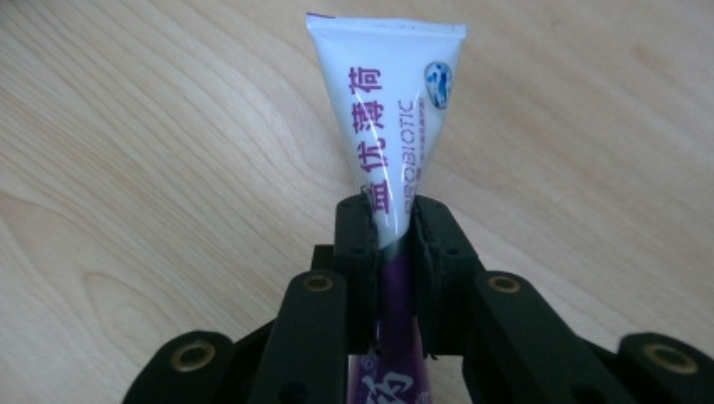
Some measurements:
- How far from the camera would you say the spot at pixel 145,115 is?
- About 16.4 cm
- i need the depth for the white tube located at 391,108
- About 8.5 cm
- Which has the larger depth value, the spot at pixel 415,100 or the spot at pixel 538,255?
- The spot at pixel 538,255
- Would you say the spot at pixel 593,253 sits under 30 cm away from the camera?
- Yes
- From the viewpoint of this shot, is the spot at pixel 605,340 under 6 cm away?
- No
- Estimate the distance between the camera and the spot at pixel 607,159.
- About 15.1 cm
